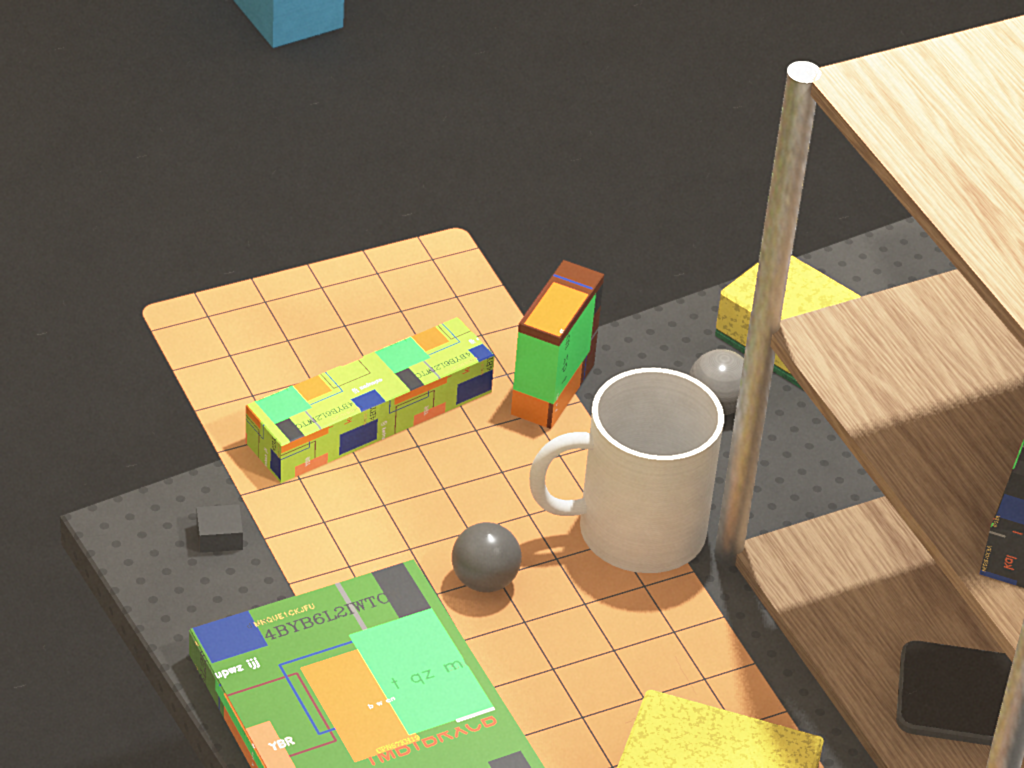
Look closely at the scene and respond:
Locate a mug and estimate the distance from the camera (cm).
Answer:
(639,489), 192.5 cm

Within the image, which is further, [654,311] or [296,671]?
[654,311]

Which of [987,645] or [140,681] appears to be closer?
[987,645]

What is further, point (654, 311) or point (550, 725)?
point (654, 311)

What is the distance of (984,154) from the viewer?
66.42 inches

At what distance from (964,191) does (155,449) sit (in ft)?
4.720

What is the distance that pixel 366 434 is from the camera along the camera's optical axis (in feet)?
6.662

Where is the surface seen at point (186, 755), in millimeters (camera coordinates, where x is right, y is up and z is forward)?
(-276, -315, 2712)

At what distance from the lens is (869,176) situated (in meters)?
3.333

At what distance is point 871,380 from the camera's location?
182.7 cm

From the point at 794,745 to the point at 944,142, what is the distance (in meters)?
0.376

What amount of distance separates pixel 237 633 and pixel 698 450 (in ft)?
0.969

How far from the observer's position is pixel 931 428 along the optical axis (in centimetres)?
180.1

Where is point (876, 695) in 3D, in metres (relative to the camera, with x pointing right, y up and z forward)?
(0.217, -0.185, 1.900)

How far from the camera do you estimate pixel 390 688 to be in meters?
1.863

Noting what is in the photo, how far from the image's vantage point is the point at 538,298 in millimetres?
2030

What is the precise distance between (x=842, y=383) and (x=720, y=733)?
215 mm

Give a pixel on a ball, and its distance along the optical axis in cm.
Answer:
[486,557], 192.4 cm

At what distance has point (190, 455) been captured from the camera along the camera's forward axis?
2973 mm
